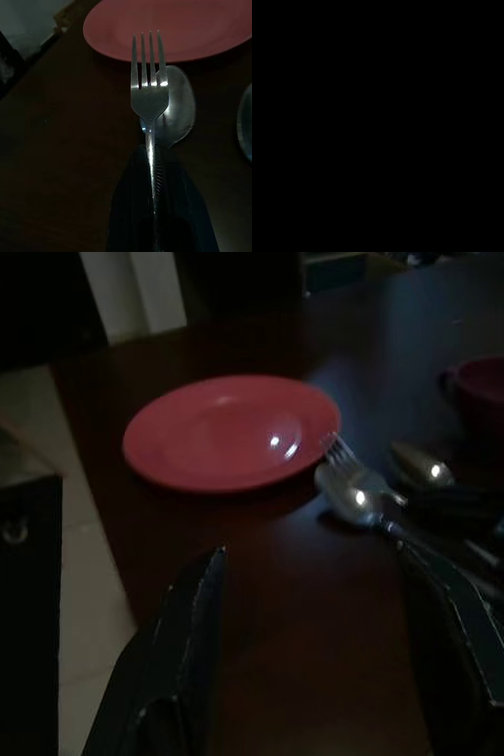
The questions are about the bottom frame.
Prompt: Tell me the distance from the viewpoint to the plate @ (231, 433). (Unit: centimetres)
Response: ~46.0 centimetres.

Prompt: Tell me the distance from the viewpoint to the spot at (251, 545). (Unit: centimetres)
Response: ~33.6 centimetres.

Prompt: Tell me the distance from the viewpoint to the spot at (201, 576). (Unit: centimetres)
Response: ~9.3 centimetres.

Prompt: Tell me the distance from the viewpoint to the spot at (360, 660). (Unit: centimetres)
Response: ~25.5 centimetres.

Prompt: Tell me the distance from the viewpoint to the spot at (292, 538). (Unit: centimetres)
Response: ~33.8 centimetres.

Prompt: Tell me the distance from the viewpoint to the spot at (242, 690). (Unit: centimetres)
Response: ~24.8 centimetres.

